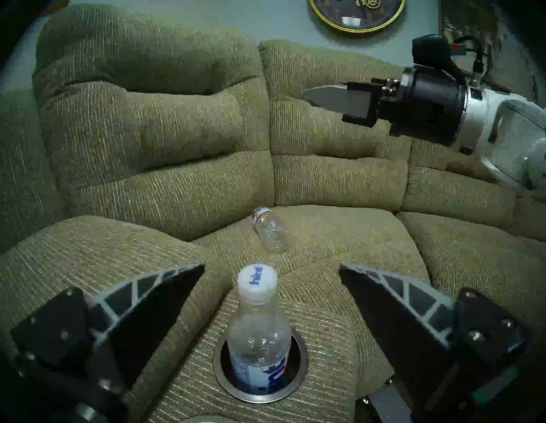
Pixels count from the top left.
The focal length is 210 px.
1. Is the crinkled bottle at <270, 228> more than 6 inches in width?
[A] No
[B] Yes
[A]
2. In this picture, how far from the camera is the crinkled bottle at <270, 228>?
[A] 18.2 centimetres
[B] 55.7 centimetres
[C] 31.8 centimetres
[B]
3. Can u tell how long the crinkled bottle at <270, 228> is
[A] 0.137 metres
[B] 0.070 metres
[A]
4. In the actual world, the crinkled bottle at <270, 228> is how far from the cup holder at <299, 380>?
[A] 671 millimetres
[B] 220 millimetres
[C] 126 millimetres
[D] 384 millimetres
[D]
